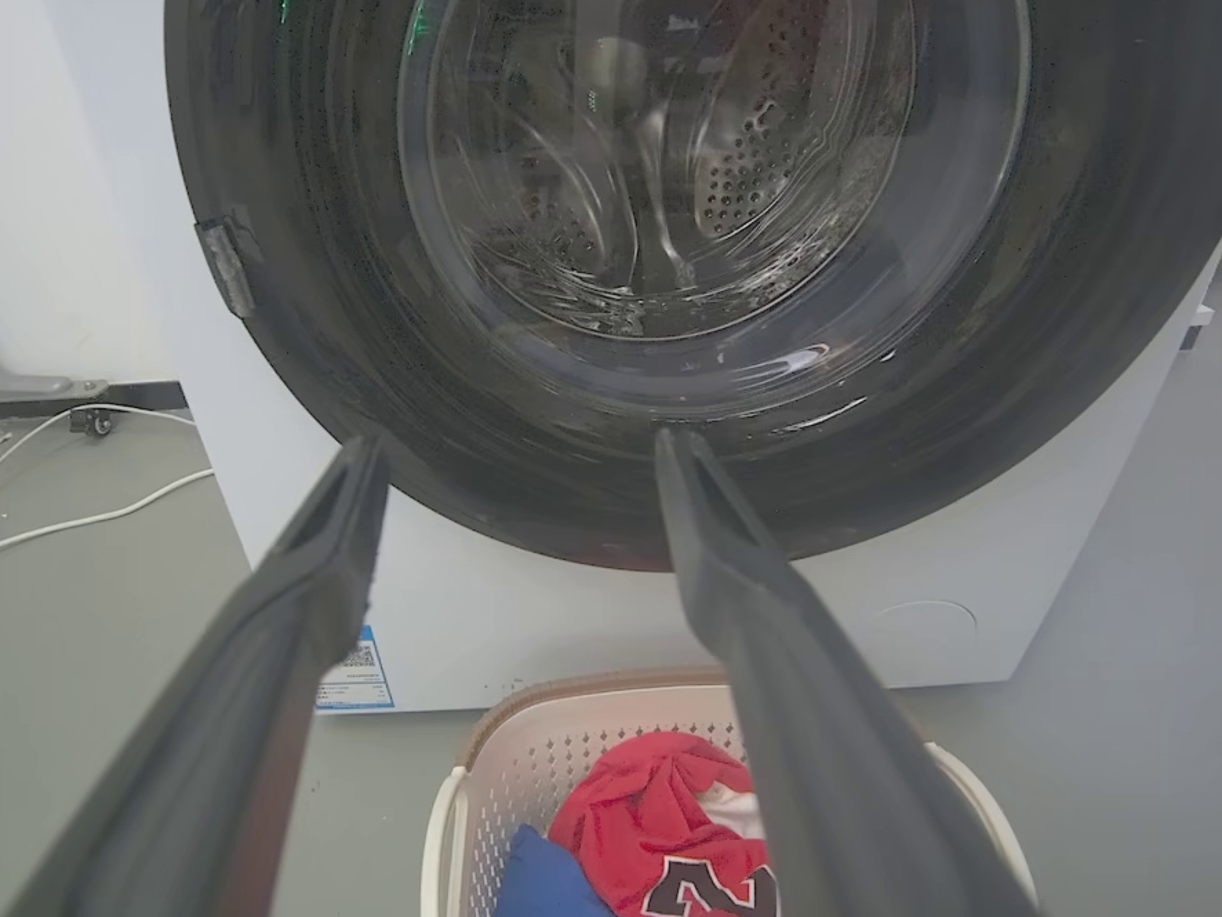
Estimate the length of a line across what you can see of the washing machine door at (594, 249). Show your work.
True size ≈ 48.0 cm
Endpoints: (203, 249), (1213, 249)
Size in pixels = 1213 - 203 = 1010 px
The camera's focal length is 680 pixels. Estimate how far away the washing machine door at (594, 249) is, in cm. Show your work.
Distance = focal length * true size / size in pixels = 680 * 48.0 / 1010 = 32.3 cm
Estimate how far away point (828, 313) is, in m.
0.410
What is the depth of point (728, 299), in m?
0.423
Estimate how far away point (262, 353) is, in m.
0.355
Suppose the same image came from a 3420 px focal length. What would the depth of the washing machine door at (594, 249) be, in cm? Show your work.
Distance = focal length * true size / size in pixels = 3420 * 48.0 / 1010 = 162.5 cm
